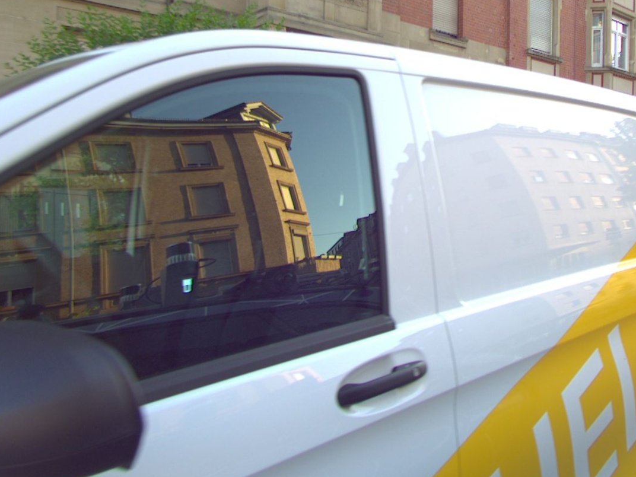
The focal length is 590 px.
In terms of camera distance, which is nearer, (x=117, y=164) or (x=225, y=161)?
(x=117, y=164)

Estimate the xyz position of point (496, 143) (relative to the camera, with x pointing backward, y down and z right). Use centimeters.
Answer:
(-164, -26, 52)

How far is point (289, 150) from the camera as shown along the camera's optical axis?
4.44 feet

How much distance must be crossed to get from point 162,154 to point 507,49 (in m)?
1.00

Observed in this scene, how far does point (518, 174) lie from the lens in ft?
5.53

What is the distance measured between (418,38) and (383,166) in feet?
1.29

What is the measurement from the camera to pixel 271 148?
1.30 meters

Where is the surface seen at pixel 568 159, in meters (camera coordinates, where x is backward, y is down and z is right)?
(-1.78, -0.24, 0.79)

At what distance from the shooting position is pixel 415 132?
1.46 metres

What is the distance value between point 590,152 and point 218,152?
1185 mm

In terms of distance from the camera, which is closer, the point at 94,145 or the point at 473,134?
the point at 94,145

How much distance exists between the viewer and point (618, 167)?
80.9 inches

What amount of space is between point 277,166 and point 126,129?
0.95ft

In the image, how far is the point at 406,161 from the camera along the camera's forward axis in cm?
143

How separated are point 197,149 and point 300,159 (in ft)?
0.72

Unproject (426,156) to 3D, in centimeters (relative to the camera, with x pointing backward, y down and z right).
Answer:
(-147, -20, 28)

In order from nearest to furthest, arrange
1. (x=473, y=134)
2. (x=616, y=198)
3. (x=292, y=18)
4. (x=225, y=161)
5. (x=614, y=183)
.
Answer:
(x=225, y=161), (x=292, y=18), (x=473, y=134), (x=614, y=183), (x=616, y=198)

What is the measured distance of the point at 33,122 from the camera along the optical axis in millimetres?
1050

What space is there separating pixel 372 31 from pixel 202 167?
57 cm

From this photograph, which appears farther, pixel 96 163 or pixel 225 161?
pixel 225 161

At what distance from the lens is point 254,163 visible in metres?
1.17

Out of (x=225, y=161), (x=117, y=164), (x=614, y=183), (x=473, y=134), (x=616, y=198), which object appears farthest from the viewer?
(x=616, y=198)

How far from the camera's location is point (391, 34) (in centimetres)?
146
